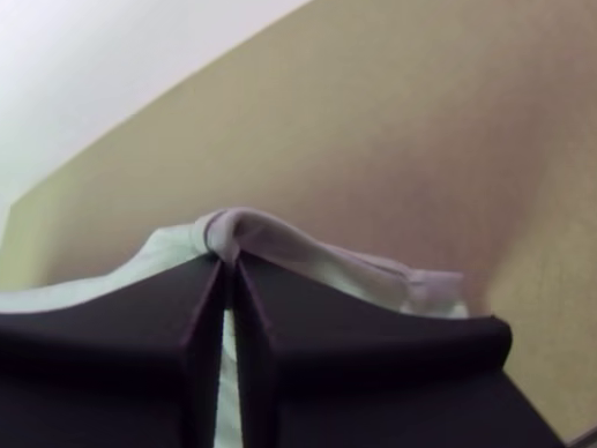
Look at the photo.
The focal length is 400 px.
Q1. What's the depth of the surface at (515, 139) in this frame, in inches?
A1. Around 9.1 inches

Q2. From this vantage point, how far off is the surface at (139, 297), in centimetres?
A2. Around 6.4 centimetres

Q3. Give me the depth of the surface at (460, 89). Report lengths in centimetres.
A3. Around 26.3 centimetres

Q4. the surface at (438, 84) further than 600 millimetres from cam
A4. No

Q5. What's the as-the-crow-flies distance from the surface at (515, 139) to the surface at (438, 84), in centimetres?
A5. Around 7.8 centimetres

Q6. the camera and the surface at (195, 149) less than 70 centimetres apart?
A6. Yes

